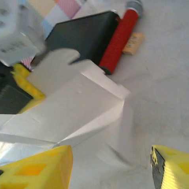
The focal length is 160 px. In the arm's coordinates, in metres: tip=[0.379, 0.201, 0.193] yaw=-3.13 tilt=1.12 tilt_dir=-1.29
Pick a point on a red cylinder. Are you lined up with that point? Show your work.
Red cylinder: at (120, 39)
Going straight down, the gripper lands at: (171, 178)
Offset right in the image ≈ -0.047 m
Offset up in the image ≈ 0.311 m
Image right, in the arm's axes = (cos(yaw), sin(yaw)) = (cos(-3.13), sin(-3.13)) = (-1.000, -0.012)
Image up, in the arm's axes = (-sin(yaw), cos(yaw)) = (0.012, -1.000)
Move = offset right × image right + offset up × image up = -0.047 × (-1.000, -0.012) + 0.311 × (0.012, -1.000) = (0.051, -0.310) m
Target = tip + move = (0.379, 0.201) + (0.051, -0.310) = (0.430, -0.109) m
Length of the move = √(0.051² + (-0.310)²) = 0.314 m
Lined up (within 0.02 m)? 0.314 ≥ 0.02, so no
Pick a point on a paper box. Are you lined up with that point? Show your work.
Paper box: at (75, 106)
Going straight down, the gripper lands at: (171, 178)
Offset right in the image ≈ -0.121 m
Offset up in the image ≈ 0.112 m
Image right, in the arm's axes = (cos(yaw), sin(yaw)) = (cos(-3.13), sin(-3.13)) = (-1.000, -0.012)
Image up, in the arm's axes = (-sin(yaw), cos(yaw)) = (0.012, -1.000)
Move = offset right × image right + offset up × image up = -0.121 × (-1.000, -0.012) + 0.112 × (0.012, -1.000) = (0.122, -0.111) m
Target = tip + move = (0.379, 0.201) + (0.122, -0.111) = (0.501, 0.090) m
Length of the move = √(0.122² + (-0.111)²) = 0.165 m
Lined up (within 0.02 m)? 0.165 ≥ 0.02, so no
